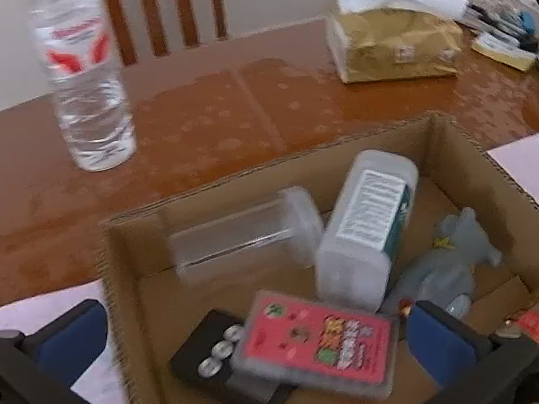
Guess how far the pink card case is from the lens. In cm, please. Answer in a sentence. The depth of the pink card case is 25.1 cm.
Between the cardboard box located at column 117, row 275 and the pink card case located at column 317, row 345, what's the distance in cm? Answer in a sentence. The pink card case lies at a distance from the cardboard box of about 12.2 cm.
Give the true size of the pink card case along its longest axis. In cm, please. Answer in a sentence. The estimated length of the pink card case is 8.7 cm.
